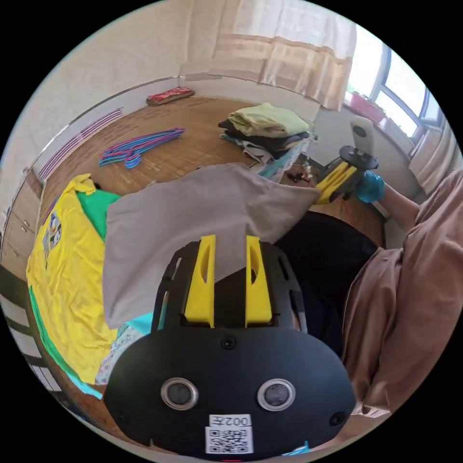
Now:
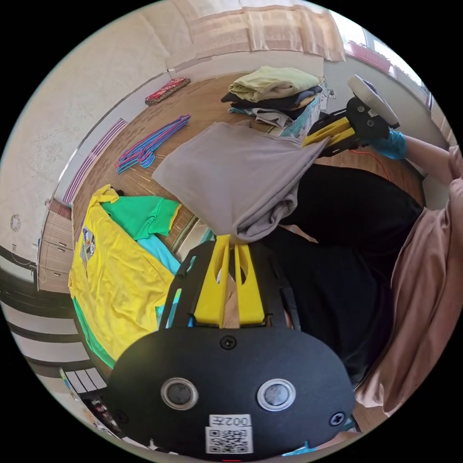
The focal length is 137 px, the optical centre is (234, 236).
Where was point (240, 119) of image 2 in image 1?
[229, 148]
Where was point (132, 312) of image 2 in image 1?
[91, 318]
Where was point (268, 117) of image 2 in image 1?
[255, 152]
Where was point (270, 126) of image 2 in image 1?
[254, 160]
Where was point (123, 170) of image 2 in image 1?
[105, 163]
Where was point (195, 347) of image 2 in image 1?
on the gripper
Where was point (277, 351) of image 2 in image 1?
on the gripper
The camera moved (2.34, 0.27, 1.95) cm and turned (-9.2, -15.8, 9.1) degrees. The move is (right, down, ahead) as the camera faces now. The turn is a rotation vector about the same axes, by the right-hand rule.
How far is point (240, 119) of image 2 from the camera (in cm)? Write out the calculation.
In image 1: (229, 148)
Lens distortion: too large to triangulate
Depth: about 44.1 cm
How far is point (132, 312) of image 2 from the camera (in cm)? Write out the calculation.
In image 1: (91, 318)
Lens distortion: too large to triangulate
Depth: about 27.9 cm
